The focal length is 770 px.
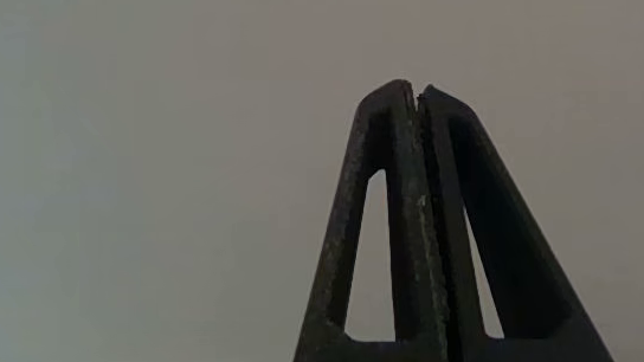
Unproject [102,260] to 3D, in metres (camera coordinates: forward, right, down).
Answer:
(0.750, -0.207, 0.076)

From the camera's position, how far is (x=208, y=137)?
0.628m

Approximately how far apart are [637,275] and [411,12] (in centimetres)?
35.3

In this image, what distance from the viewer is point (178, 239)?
719 mm

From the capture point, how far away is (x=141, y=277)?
2.502 ft

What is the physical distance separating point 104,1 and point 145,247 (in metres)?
0.265

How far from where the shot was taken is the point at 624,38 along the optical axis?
0.533 m

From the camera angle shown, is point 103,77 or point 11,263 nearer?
point 103,77

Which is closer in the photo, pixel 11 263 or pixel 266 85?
pixel 266 85

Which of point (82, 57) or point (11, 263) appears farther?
point (11, 263)

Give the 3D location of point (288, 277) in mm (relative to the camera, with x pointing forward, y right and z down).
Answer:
(745, -30, 92)

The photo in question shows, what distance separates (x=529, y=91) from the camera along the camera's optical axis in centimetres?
57.0

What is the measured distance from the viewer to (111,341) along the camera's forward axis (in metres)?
0.844

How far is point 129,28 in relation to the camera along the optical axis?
56.0cm

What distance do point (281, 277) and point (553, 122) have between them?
0.985 ft

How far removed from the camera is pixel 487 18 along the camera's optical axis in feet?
1.736

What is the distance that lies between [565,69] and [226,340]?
18.01 inches

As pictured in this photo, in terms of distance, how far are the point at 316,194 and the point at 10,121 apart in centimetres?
25.7

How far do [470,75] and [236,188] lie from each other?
0.737 ft

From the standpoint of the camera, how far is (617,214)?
0.654 m

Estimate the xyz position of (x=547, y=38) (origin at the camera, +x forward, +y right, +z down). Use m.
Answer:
(0.538, 0.160, -0.101)
